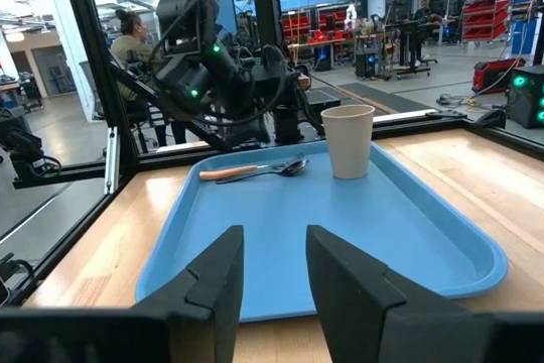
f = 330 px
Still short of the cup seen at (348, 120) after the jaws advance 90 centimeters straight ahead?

No

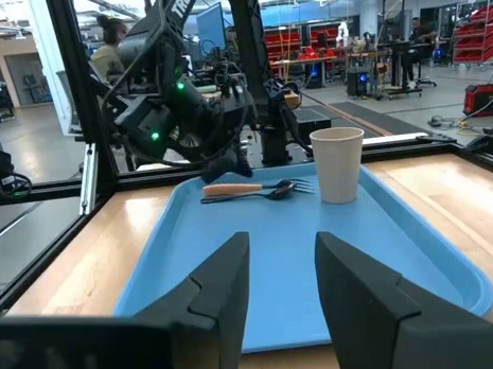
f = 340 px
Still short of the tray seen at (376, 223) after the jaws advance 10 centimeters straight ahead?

Yes

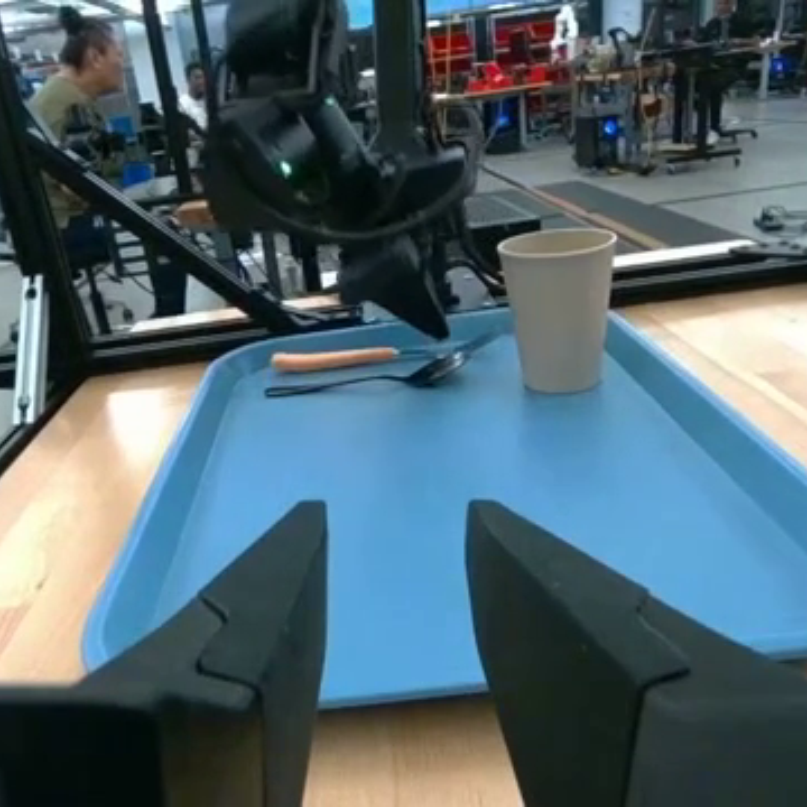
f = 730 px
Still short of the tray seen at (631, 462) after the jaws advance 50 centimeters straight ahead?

No

